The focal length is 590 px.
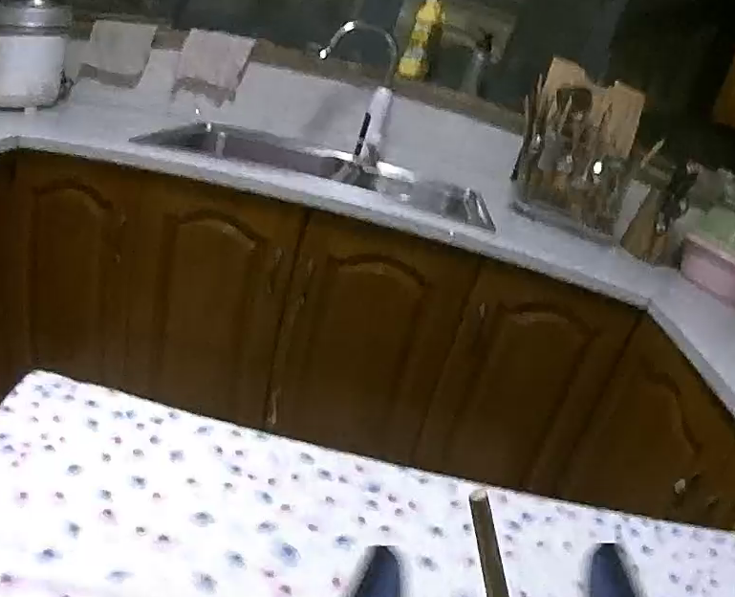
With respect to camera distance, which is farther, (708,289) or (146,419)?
(708,289)

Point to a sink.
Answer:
(327, 165)

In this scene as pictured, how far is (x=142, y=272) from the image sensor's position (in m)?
1.21

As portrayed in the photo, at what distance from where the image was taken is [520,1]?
5.221ft

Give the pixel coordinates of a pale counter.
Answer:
[575, 242]

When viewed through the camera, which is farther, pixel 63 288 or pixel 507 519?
pixel 63 288

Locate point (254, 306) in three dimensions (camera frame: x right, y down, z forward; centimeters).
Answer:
(-23.4, 1.2, 121.4)

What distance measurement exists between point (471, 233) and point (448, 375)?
12.11 inches

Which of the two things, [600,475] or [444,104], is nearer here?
[600,475]

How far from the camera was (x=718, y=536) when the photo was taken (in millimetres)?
478

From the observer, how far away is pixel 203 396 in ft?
4.27

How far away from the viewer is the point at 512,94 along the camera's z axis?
1658 mm

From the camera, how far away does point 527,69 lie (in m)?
1.64

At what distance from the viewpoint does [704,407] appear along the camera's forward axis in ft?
2.67

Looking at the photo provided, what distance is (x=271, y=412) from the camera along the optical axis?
51.22 inches

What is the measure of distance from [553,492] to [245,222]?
93.5 centimetres

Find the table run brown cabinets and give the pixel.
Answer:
(327,319)

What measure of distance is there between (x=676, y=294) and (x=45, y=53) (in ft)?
5.62

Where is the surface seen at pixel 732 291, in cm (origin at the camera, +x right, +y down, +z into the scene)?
(93.0, -5.2, 132.2)

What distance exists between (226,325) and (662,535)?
97.2cm

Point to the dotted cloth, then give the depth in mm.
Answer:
[136, 548], 334 mm
